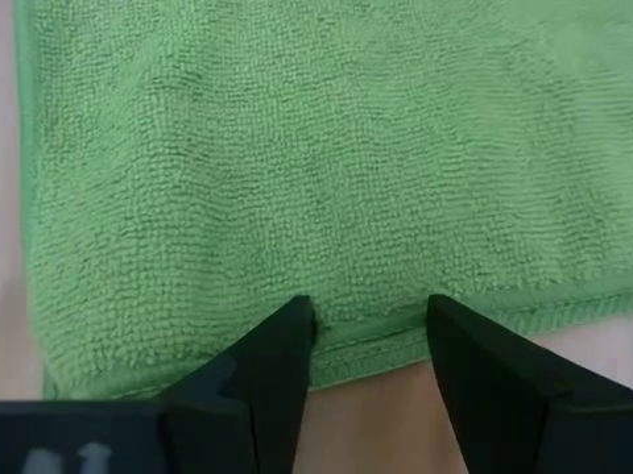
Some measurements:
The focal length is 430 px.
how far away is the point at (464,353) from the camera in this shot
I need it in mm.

roughly 81 millimetres

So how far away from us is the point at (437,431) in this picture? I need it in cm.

roughly 10.4 centimetres

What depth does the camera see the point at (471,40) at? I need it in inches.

roughly 5.2 inches

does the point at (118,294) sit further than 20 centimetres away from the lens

no

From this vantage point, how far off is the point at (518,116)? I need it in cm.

roughly 12.9 centimetres

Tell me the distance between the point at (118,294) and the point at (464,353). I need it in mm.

roughly 74 millimetres

